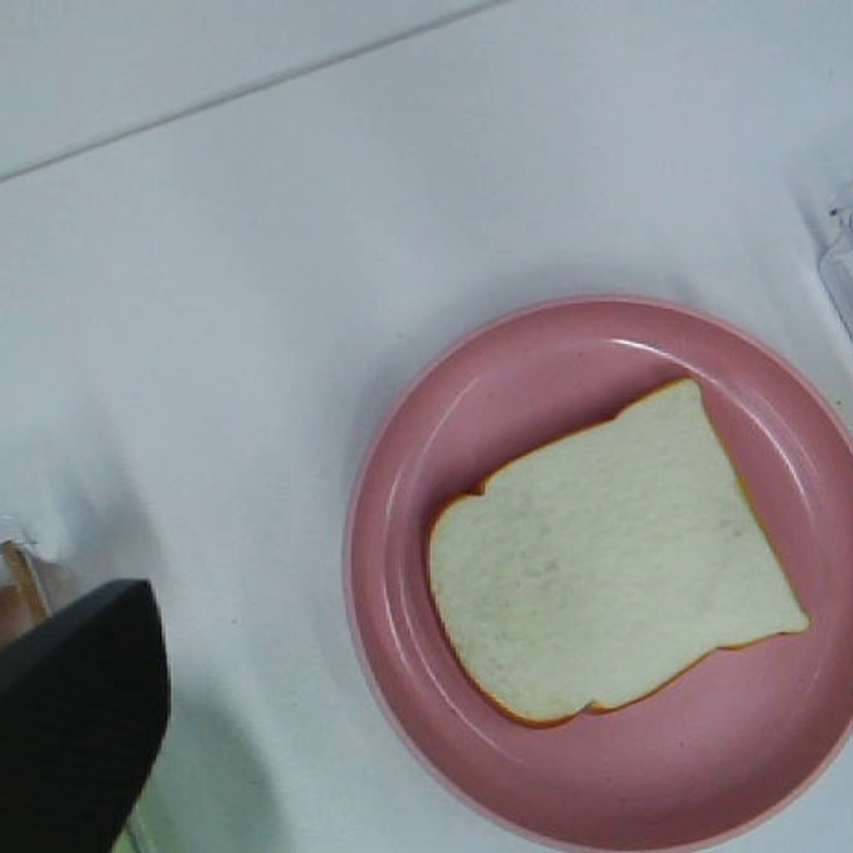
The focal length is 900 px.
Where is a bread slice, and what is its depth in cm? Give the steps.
Position in the image: (609, 559)
Edge pixels: (450, 641), (746, 502)
Span in the image = √((746 - 450)² + (641 - 502)²) = 327 px
Real span ≈ 12.6 cm
Depth = focal length · real span / span in the image = 900 · 12.6 / 327 = 34.7 cm
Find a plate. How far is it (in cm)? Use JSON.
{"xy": [666, 773], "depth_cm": 35.4}
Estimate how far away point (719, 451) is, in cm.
35.9
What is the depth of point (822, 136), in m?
0.413
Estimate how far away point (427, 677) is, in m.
0.347
